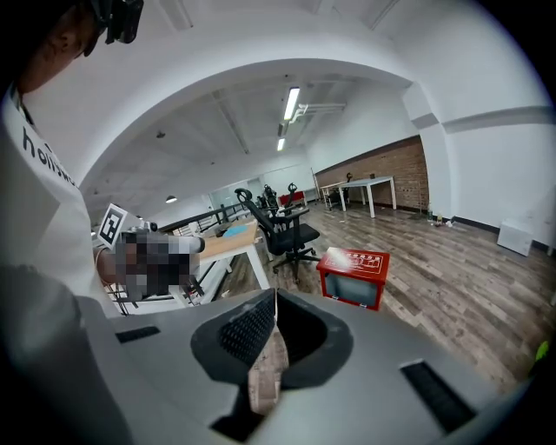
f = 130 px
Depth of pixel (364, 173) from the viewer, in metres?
Approx. 3.12 metres.
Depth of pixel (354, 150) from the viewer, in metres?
Approx. 3.09 metres.
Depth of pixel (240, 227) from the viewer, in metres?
Approx. 1.06 metres.
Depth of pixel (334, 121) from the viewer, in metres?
Approx. 3.24 metres.
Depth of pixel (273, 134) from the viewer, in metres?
Approx. 4.69 metres.
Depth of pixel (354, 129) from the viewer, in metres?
Approx. 2.68 metres.
